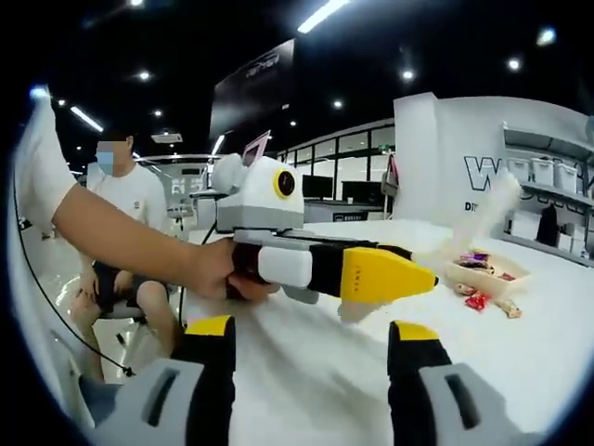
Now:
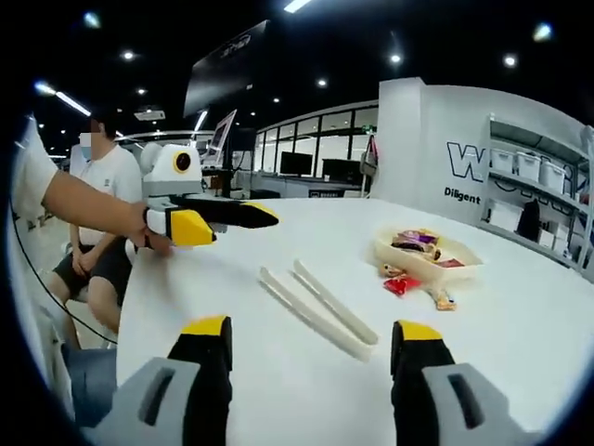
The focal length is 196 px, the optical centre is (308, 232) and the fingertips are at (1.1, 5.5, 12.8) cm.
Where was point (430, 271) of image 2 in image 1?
[496, 286]
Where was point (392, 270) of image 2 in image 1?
[466, 289]
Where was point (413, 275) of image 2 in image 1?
[483, 291]
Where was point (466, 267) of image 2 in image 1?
[520, 278]
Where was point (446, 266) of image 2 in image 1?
[507, 279]
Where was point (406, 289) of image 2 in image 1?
[484, 304]
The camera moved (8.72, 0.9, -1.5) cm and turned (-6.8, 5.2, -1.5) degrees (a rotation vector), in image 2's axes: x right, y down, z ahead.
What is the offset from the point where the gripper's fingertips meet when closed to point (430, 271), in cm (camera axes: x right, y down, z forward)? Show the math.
Match in image 1: (496, 286)
Lens distortion: too large to triangulate
Depth by eye: about 20.5 cm
Right of the camera: about 15.0 cm
Down from the camera: about 4.8 cm
From the fingertips = (right, down, depth) - fingertips = (15.0, 4.8, 20.5) - (1.1, 5.5, 12.8) = (13.9, -0.7, 7.7) cm
Between the fingers? no
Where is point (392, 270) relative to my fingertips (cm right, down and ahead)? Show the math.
Match in image 1: (466, 289)
Lens distortion: too large to triangulate
Depth by eye: about 23.6 cm
Right of the camera: about 10.9 cm
Down from the camera: about 5.0 cm
From the fingertips = (right, down, depth) - fingertips = (10.9, 5.0, 23.6) - (1.1, 5.5, 12.8) = (9.8, -0.5, 10.8) cm
Between the fingers? no
